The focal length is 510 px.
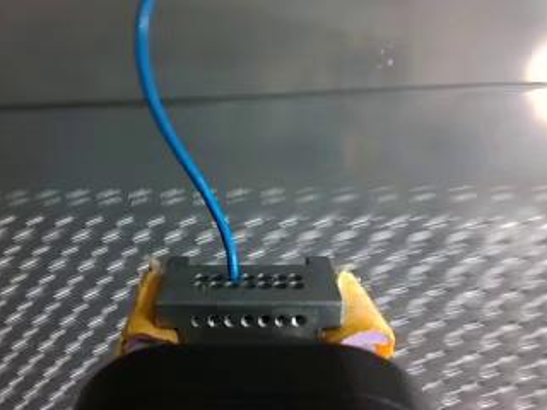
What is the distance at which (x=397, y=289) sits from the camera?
29.7cm

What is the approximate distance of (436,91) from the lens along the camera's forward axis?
267mm

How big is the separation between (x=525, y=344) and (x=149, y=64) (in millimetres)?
259

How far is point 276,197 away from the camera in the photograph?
0.291 m

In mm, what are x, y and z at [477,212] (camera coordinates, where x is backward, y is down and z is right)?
(-280, 4, 107)

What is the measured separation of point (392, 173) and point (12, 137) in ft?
0.724

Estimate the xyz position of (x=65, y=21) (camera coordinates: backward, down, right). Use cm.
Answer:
(-27.8, -10.0, -11.3)

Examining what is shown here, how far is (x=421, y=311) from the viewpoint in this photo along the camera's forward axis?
11.76 inches

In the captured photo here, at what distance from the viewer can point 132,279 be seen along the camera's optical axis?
316 mm

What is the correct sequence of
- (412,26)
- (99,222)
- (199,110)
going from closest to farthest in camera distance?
(412,26) → (199,110) → (99,222)

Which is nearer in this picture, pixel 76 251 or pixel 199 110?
pixel 199 110

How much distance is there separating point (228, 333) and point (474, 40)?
0.698 ft

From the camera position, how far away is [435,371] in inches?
12.10

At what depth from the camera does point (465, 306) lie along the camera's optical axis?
29.5 cm

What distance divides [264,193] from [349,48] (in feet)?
0.290

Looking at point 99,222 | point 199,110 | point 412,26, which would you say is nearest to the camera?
point 412,26

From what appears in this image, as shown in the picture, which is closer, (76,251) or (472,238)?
(472,238)

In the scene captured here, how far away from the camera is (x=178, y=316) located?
0.108m

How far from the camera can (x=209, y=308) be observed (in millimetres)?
108

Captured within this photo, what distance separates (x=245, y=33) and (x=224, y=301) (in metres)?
0.195

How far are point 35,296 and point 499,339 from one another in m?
0.285

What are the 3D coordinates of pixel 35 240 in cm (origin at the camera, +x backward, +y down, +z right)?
(-31.7, 2.2, -15.1)
